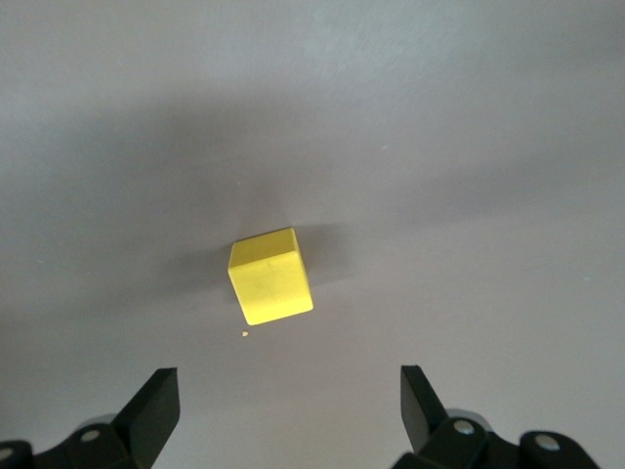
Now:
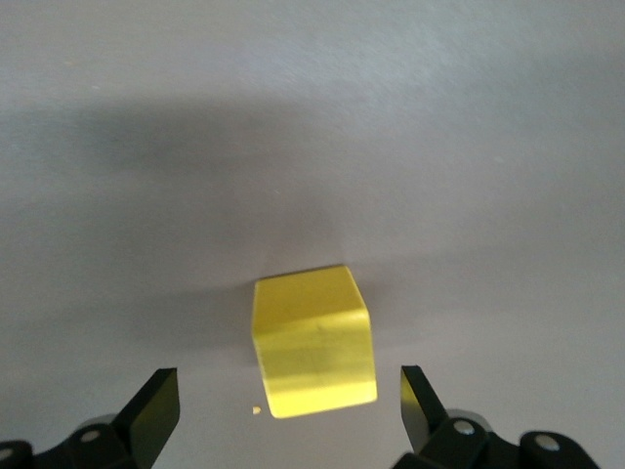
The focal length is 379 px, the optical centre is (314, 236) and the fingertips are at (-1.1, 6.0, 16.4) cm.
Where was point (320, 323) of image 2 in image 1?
[269, 261]
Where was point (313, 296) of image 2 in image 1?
[267, 247]
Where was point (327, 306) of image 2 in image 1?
[275, 251]
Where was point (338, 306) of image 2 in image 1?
[281, 251]
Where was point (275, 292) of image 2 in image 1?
[244, 248]
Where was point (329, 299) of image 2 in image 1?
[276, 247]
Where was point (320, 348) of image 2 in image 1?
[271, 277]
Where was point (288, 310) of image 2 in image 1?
[251, 256]
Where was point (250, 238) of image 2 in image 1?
[225, 215]
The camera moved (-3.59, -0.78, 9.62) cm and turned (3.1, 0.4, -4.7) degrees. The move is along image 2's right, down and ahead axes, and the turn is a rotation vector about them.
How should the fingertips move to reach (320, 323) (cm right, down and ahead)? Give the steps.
Match in image 1: (269, 261)
Lens distortion: small
Corrected for the turn = (269, 261) rotated by (-3.1, -0.4, 4.7) degrees = (263, 278)
Shift in x = 263 - 320 = -57 px
Pixels from centre = 263 - 314 = -51 px
Depth = (focal length × move right - pixels from centre × move ahead) / shift = (379 × (-3.59) - (-51) × 9.62) / (-57) = (-1360.61 - (-490.62)) / (-57) = -869.99 / (-57) = 15.3 cm
Right of the camera = (x - centre x) × depth / focal length = (320 - 314) × 15.3 / 379 = 0.2 cm
Down from the camera = (y - centre y) × depth / focal length = (323 - 236) × 15.3 / 379 = 3.5 cm
From the fingertips = (right, down, depth) - fingertips = (0.2, 3.5, 15.3) - (-1.1, 6.0, 16.4) = (1.3, -2.5, -1.1) cm
If I closed now, would that point be between the fingertips? no
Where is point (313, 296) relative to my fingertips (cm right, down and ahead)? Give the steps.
Match in image 1: (267, 247)
Lens distortion: small
Corrected for the turn = (267, 247) rotated by (-3.1, -0.4, 4.7) degrees = (263, 264)
Shift in x = 263 - 313 = -50 px
Pixels from centre = 263 - 314 = -51 px
Depth = (focal length × move right - pixels from centre × move ahead) / shift = (379 × (-3.59) - (-51) × 9.62) / (-50) = (-1360.61 - (-490.62)) / (-50) = -869.99 / (-50) = 17.4 cm
Right of the camera = (x - centre x) × depth / focal length = (313 - 314) × 17.4 / 379 = 0.0 cm
Down from the camera = (y - centre y) × depth / focal length = (296 - 236) × 17.4 / 379 = 2.8 cm
From the fingertips = (right, down, depth) - fingertips = (0.0, 2.8, 17.4) - (-1.1, 6.0, 16.4) = (1.1, -3.2, 1.0) cm
If I closed now, would that point be between the fingertips? no
